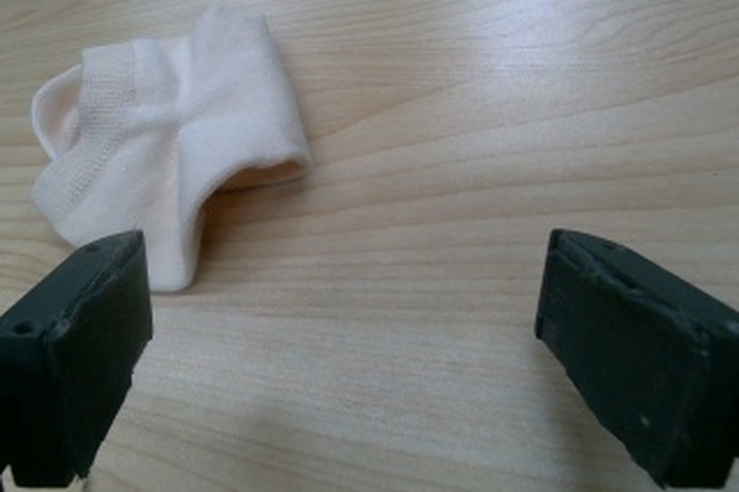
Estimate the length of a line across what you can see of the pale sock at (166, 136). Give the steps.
Actual size ≈ 9.7 cm
Edges: (62, 236), (269, 38)
Size in pixels = √((269 - 62)² + (236 - 38)²) = 286 px
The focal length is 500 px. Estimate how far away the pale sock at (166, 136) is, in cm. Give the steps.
Depth = focal length · actual size / size in pixels = 500 · 9.7 / 286 = 17.0 cm
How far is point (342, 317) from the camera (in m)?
0.12
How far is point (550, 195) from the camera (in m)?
0.13
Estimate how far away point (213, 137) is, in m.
0.15
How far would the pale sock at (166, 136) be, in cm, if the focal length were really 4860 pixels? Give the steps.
Depth = focal length · actual size / size in pixels = 4860 · 9.7 / 286 = 164.8 cm
